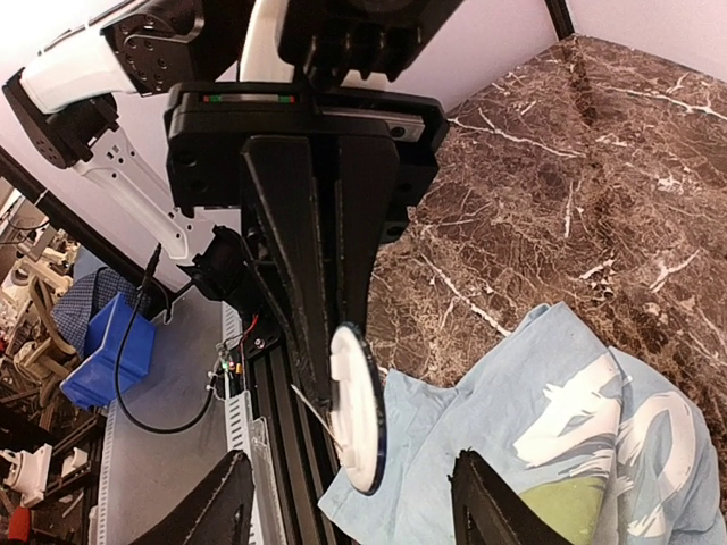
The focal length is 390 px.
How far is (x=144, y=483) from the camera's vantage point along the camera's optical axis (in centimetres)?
48.6

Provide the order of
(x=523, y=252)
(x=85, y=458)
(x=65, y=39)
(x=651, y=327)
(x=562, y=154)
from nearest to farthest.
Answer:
1. (x=65, y=39)
2. (x=651, y=327)
3. (x=523, y=252)
4. (x=562, y=154)
5. (x=85, y=458)

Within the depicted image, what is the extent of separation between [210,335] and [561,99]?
67.6cm

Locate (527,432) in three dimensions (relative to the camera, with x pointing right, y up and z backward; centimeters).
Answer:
(12.2, -11.1, -23.8)

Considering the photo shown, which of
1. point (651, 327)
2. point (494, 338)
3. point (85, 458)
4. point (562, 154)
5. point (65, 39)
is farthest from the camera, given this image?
point (85, 458)

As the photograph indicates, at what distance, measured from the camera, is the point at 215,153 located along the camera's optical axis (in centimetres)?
11.5

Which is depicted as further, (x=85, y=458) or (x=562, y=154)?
(x=85, y=458)

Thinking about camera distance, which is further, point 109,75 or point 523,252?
point 523,252

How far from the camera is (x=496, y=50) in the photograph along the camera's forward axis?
0.614m

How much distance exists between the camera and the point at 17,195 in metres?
0.618

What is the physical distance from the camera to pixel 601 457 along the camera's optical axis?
18.0 centimetres

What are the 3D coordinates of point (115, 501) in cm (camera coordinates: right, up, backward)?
(-40.4, -38.7, -49.7)

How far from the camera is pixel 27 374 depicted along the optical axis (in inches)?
71.47

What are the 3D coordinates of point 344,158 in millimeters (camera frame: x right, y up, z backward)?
(-2, 35, -115)

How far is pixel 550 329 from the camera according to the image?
286 millimetres

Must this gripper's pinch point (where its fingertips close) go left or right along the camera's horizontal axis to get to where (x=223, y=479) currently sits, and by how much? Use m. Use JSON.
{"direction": "left", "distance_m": 0.029}

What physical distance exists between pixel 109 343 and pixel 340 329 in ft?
2.247

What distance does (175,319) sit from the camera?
2.366ft

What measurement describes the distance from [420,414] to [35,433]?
2825 mm

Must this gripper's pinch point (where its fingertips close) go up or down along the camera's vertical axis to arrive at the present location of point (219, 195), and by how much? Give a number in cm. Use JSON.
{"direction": "up", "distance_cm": 7.9}

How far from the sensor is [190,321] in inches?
26.80

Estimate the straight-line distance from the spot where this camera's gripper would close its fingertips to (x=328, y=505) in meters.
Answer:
0.284

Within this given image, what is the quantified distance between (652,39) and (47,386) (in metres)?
3.057

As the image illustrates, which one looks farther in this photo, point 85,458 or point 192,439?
point 85,458

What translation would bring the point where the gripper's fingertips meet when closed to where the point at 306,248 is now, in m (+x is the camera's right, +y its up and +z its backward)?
(-0.013, 0.059, -0.015)

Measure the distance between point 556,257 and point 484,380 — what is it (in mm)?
164

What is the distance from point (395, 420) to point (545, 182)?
32.6cm
